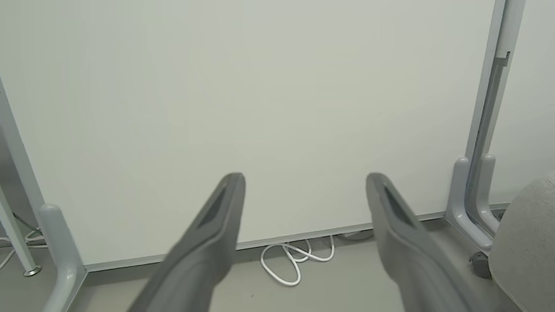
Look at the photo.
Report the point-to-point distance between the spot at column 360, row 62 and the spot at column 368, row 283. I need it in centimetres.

50.9 cm

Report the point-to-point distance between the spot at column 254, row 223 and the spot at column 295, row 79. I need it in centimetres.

35.3 cm

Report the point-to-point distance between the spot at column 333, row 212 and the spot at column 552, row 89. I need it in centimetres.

64.1 cm

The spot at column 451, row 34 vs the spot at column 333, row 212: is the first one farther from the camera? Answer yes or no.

No

